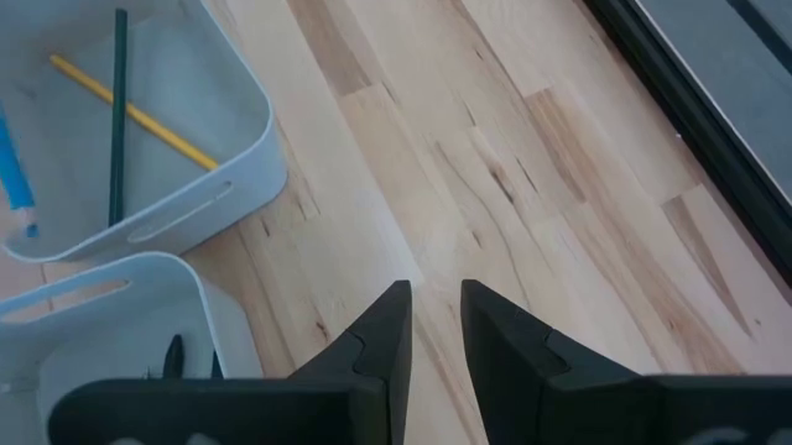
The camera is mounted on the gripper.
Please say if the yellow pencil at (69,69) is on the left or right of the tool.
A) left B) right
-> A) left
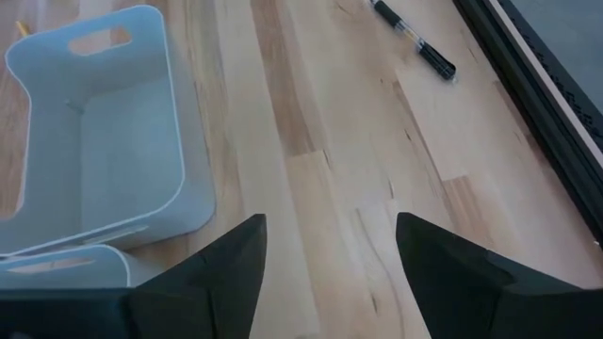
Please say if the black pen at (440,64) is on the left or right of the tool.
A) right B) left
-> A) right
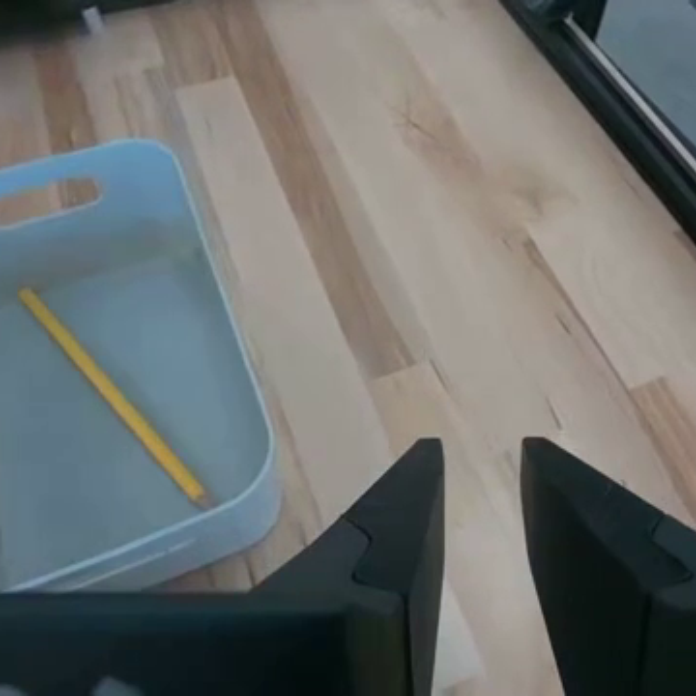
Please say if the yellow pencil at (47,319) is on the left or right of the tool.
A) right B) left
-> B) left
